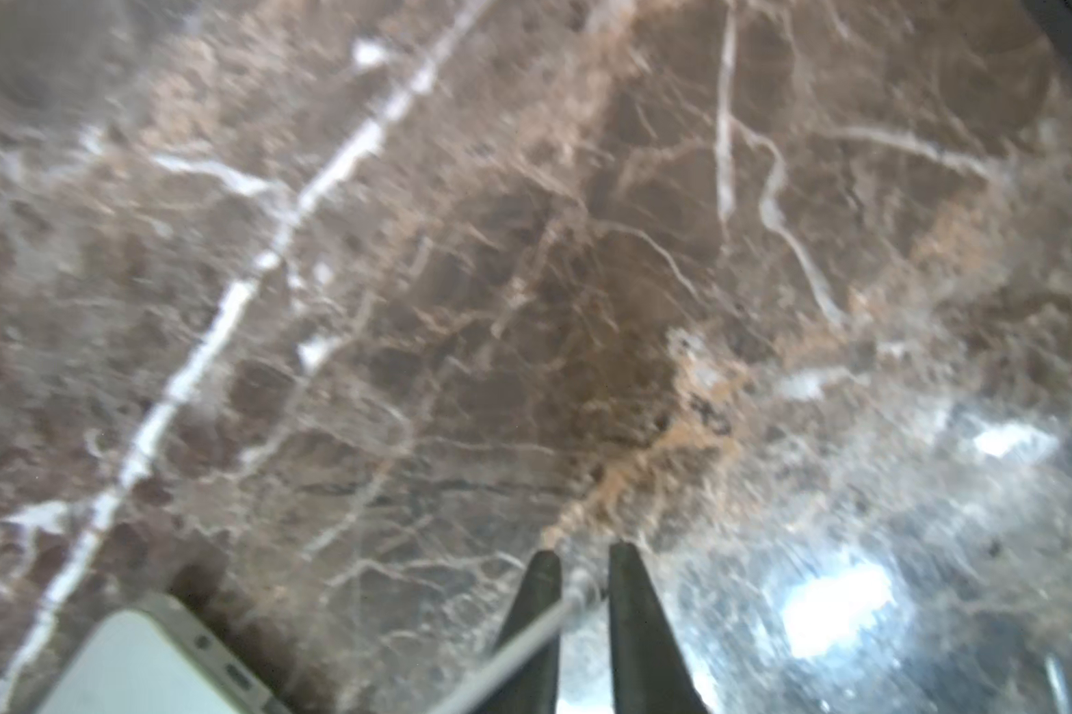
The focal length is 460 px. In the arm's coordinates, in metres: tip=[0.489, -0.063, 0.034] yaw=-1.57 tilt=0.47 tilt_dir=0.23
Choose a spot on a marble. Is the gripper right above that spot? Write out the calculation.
Marble: at (460, 236)
Spot straight below the gripper: (595, 529)
Error right in the image ≈ -0.034 m
Error up in the image ≈ 0.067 m
Image right, in the arm's axes = (cos(yaw), sin(yaw)) = (cos(-1.57), sin(-1.57)) = (0.001, -1.000)
Image up, in the arm's axes = (-sin(yaw), cos(yaw)) = (1.000, 0.001)
Move = error right · image right + error up · image up = -0.034 · (0.001, -1.000) + 0.067 · (1.000, 0.001) = (0.067, 0.034) m
Target = tip + move = (0.489, -0.063) + (0.067, 0.034) = (0.556, -0.029) m
Distance to move = √(0.067² + 0.034²) = 0.075 m
Lined up (within 0.02 m)? 0.075 ≥ 0.02, so no
